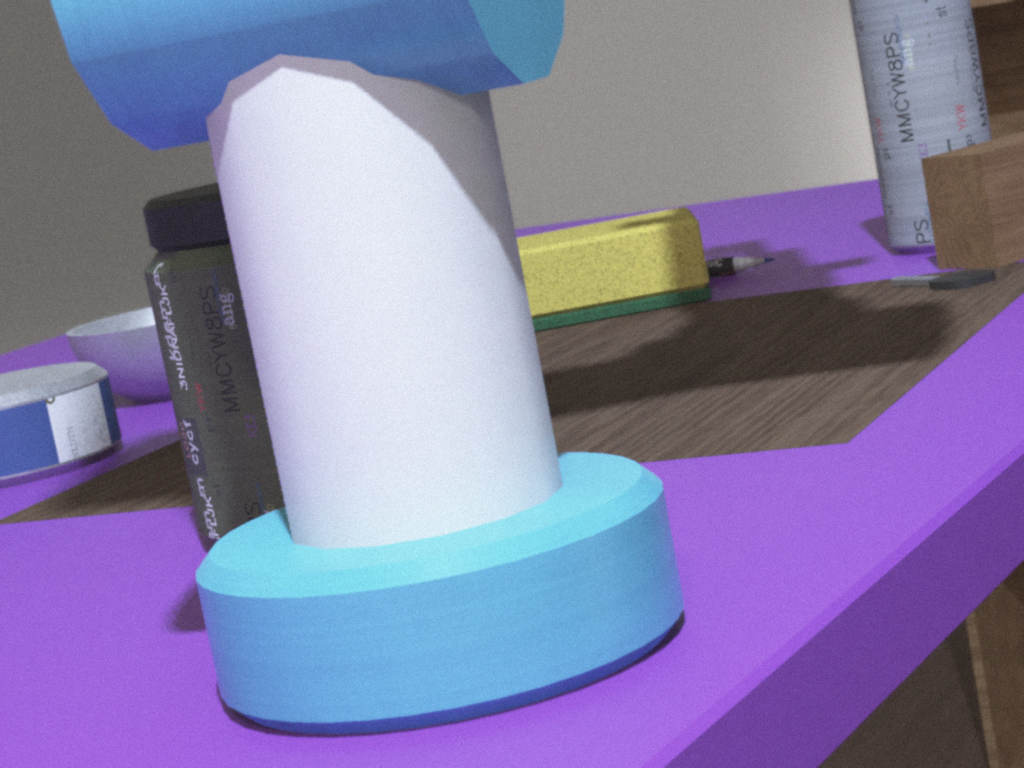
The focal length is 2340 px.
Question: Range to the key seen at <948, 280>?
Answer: Approx. 93.9 cm.

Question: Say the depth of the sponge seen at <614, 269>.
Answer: Approx. 103.8 cm.

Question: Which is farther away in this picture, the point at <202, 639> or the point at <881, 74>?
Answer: The point at <881, 74>.

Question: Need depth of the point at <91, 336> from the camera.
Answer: Approx. 103.2 cm.

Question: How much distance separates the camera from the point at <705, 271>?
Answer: Approx. 103.9 cm.

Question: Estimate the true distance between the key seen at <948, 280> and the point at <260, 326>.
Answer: Approx. 49.4 cm.

